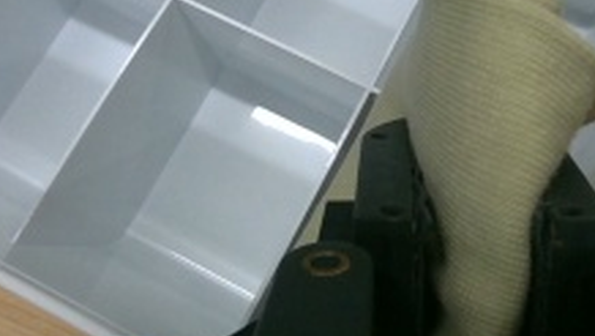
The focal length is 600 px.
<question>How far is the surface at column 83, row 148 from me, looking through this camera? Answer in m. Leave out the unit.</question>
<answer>0.168</answer>
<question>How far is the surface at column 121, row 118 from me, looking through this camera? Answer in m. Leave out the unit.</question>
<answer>0.178</answer>
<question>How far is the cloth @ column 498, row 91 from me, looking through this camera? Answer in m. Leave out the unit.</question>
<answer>0.075</answer>
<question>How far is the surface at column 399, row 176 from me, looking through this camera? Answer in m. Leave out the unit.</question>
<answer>0.084</answer>
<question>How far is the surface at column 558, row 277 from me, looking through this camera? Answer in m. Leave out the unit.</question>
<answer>0.072</answer>
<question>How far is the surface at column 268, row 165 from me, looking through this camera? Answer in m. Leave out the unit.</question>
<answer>0.212</answer>
